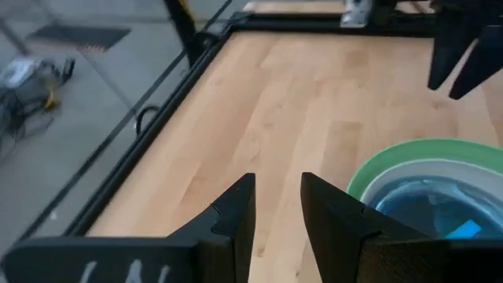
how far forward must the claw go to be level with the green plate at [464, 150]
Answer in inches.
Roughly 8.1 in.

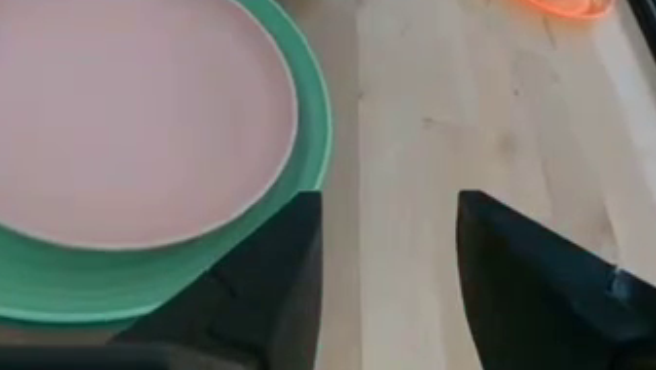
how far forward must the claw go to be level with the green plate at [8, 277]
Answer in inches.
Roughly 4.1 in.

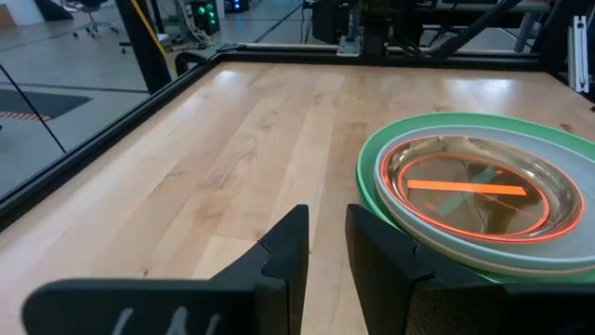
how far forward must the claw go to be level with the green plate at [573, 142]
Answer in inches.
Roughly 8.4 in.

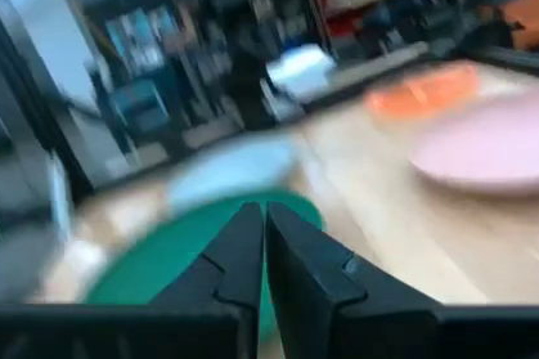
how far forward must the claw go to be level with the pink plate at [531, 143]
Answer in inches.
Roughly 11.4 in.

